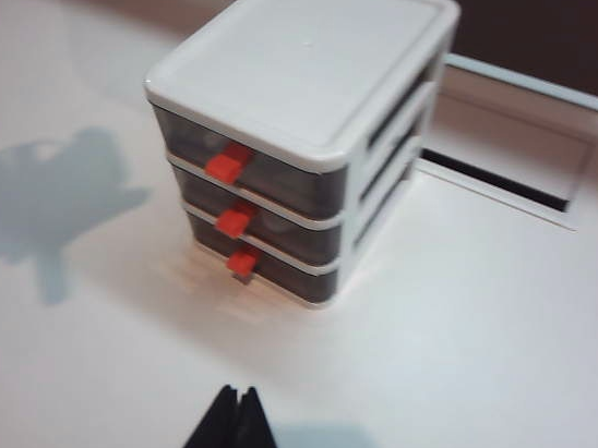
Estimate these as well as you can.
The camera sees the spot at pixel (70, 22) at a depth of 61.0 centimetres.
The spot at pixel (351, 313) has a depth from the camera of 36.1 centimetres.
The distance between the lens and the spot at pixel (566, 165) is 44.3 centimetres.
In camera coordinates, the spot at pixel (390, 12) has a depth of 31.3 centimetres.
